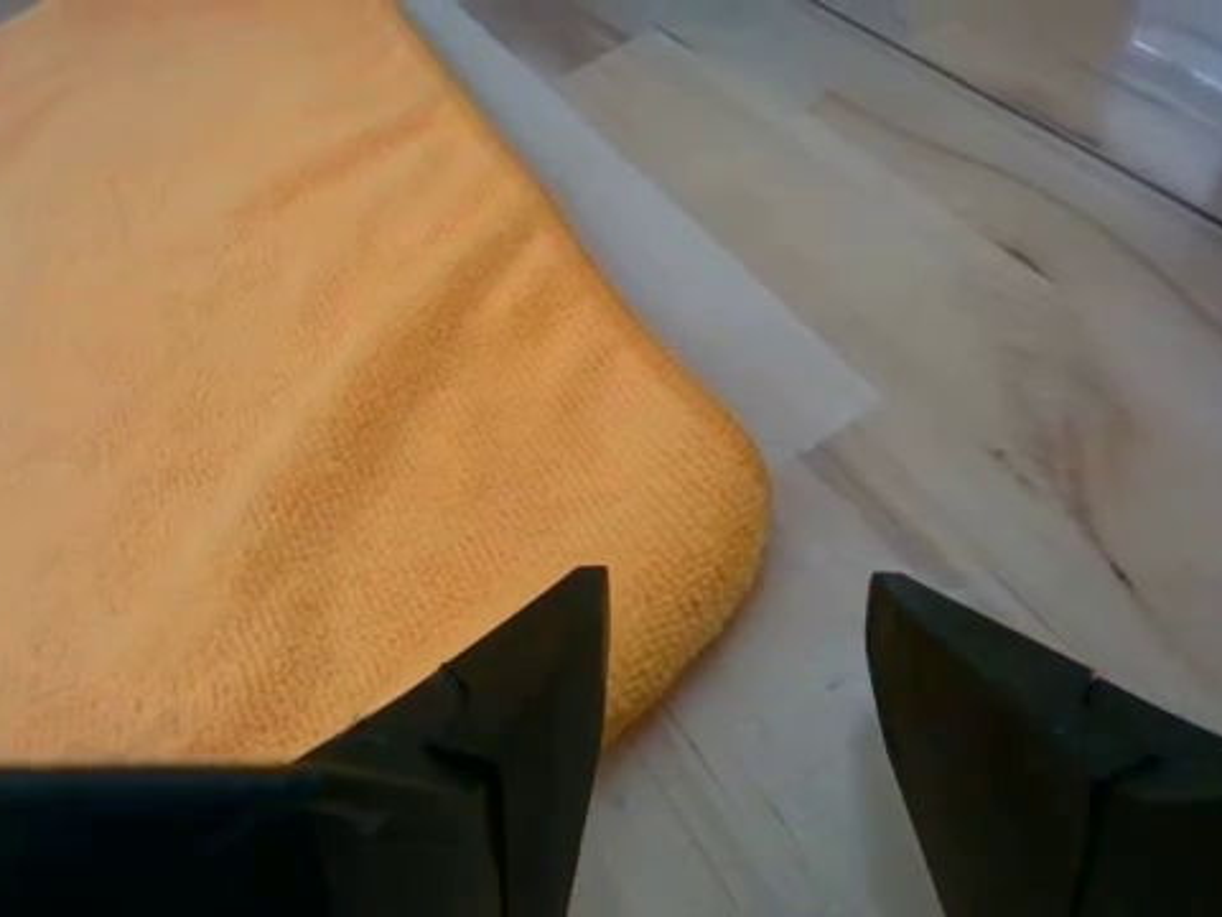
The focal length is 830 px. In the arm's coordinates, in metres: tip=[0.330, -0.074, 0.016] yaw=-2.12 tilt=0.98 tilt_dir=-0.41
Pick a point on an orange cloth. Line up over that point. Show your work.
Orange cloth: pixel (268, 398)
Spot straight below the gripper: (766, 684)
Error right in the picture ≈ -0.110 m
Error up in the picture ≈ 0.074 m
Picture right, in the arm's axes = (cos(yaw), sin(yaw)) = (cos(-2.12), sin(-2.12)) = (-0.522, -0.853)
Picture up, in the arm's axes = (-sin(yaw), cos(yaw)) = (0.853, -0.522)
Move = error right × picture right + error up × picture up = -0.110 × (-0.522, -0.853) + 0.074 × (0.853, -0.522) = (0.121, 0.055) m
Target = tip + move = (0.330, -0.074) + (0.121, 0.055) = (0.451, -0.019) m
Length of the move = √(0.121² + 0.055²) = 0.133 m
Lined up to begin with (within 0.02 m)? 0.133 ≥ 0.02, so no
